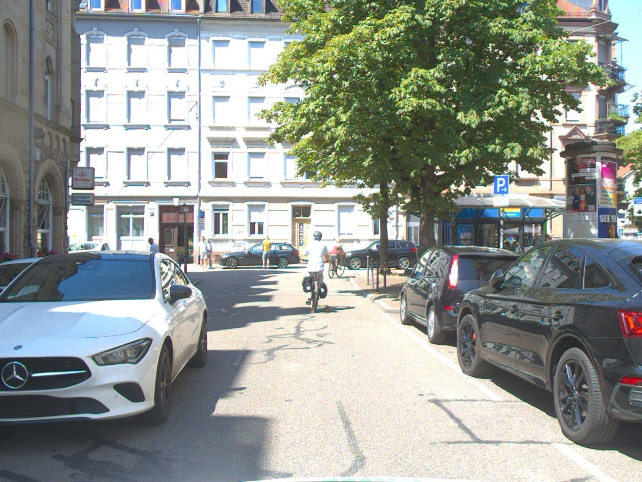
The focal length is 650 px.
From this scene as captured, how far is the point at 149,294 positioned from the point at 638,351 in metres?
4.18

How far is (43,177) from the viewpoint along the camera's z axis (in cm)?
2192

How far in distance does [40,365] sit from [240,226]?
38.7 metres

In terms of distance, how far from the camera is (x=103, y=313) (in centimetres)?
543

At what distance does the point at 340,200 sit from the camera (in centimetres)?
4374

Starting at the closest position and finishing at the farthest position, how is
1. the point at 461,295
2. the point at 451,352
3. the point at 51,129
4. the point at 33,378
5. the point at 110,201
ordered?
the point at 33,378, the point at 451,352, the point at 461,295, the point at 51,129, the point at 110,201

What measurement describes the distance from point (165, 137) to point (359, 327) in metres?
33.5

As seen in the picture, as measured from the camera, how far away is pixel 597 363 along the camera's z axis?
5.01 metres

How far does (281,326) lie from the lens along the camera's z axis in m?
12.6

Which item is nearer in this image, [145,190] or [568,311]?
[568,311]

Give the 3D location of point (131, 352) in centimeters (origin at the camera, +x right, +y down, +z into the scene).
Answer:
(-148, 83, 514)

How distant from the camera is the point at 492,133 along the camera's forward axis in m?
15.8

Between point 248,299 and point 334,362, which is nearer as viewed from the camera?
point 334,362

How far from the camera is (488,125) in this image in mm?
17126

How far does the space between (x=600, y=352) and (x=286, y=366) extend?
4.26 meters

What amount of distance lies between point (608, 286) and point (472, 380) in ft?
8.93

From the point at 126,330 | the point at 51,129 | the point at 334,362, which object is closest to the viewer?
the point at 126,330

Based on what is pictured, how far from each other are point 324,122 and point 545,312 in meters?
11.5

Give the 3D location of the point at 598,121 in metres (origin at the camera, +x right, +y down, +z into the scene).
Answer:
(19.07, -7.77, 43.94)

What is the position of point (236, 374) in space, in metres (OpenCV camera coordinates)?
(-1.02, 1.52, 7.81)

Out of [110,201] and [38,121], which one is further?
[110,201]

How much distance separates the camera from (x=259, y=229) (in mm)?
48885

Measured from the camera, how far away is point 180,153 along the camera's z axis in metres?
43.4
